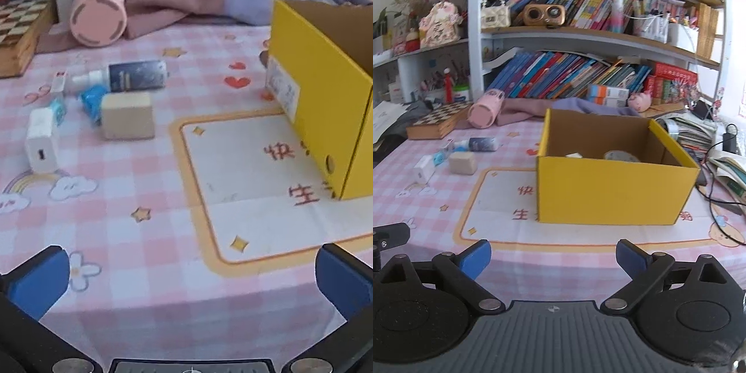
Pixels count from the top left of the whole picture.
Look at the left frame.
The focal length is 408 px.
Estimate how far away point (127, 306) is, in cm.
26.7
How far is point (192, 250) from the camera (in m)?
0.309
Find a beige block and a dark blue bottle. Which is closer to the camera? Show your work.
Beige block: pixel (127, 115), depth ≈ 40.4 cm
Dark blue bottle: pixel (137, 75), depth ≈ 48.7 cm
Depths: 40.4 < 48.7
Closer to the camera: beige block
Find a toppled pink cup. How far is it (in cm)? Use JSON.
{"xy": [99, 7], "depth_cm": 56.8}
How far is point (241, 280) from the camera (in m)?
0.285
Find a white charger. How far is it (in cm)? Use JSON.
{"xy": [41, 147], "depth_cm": 35.9}
